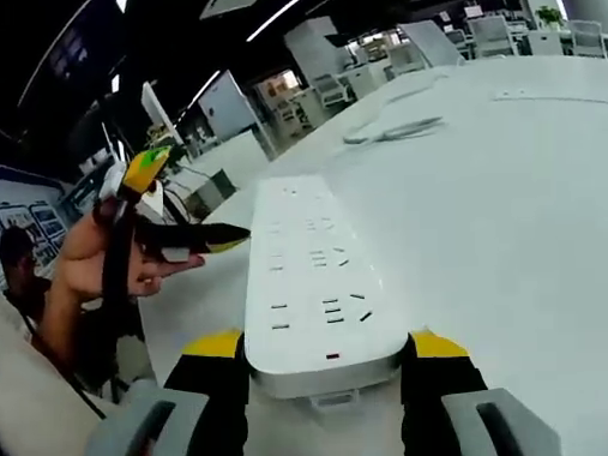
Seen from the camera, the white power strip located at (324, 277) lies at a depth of 133 mm.
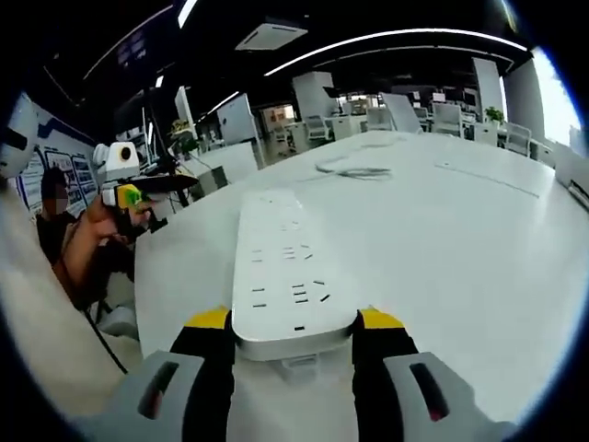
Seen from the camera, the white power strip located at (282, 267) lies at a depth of 126 mm.
